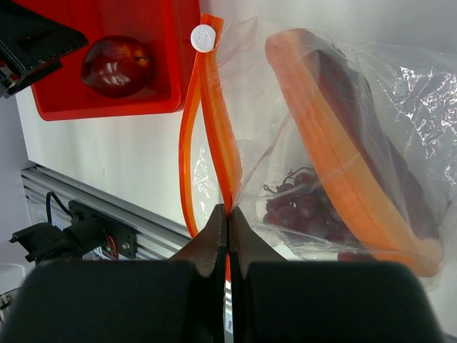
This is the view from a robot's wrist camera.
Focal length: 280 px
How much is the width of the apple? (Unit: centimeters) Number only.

8.3

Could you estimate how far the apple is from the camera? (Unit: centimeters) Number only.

33.3

